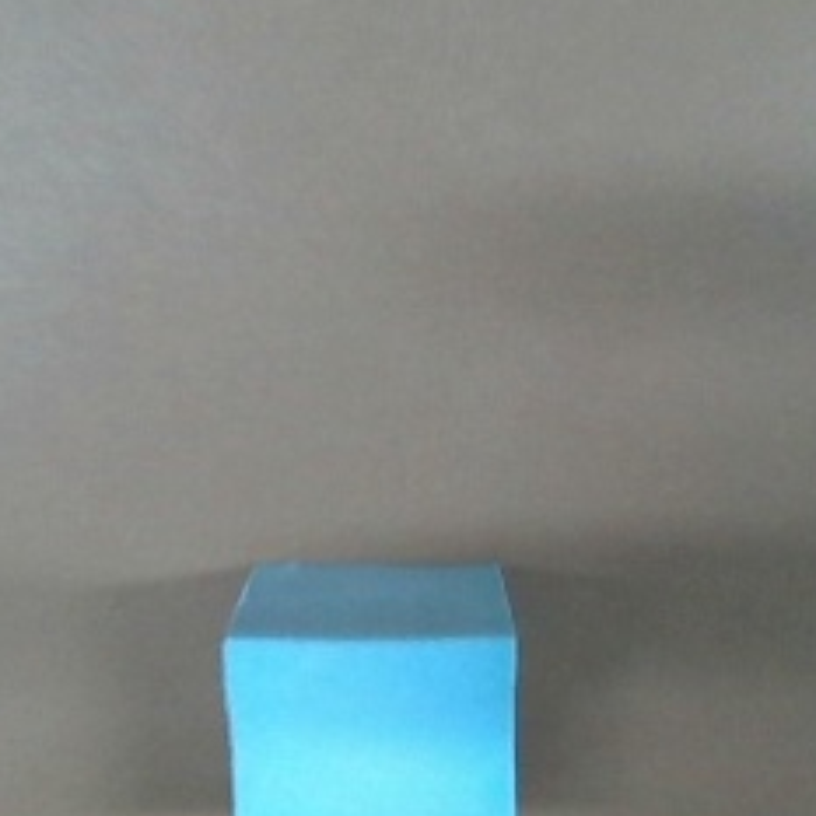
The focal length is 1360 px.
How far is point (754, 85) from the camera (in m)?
0.32
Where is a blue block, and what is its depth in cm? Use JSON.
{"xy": [369, 740], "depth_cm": 28.1}
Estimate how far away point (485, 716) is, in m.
0.28
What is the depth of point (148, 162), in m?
0.32
